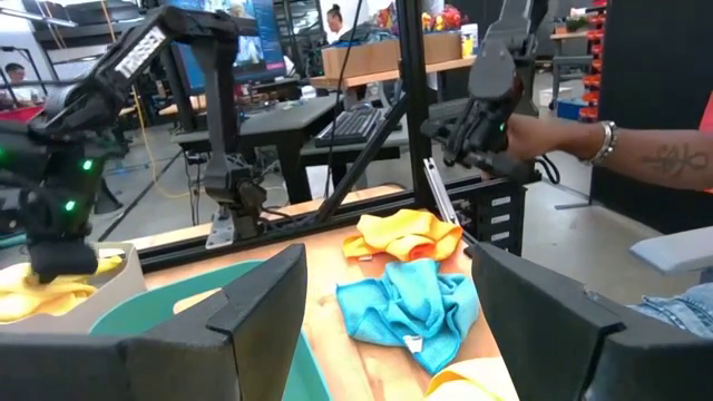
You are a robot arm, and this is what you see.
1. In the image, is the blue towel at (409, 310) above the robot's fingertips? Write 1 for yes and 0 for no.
0
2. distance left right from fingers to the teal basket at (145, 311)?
left by 236 millimetres
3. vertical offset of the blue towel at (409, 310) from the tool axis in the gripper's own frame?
down by 208 millimetres
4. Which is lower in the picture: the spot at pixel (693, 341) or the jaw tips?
the spot at pixel (693, 341)
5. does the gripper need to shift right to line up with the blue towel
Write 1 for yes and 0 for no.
1
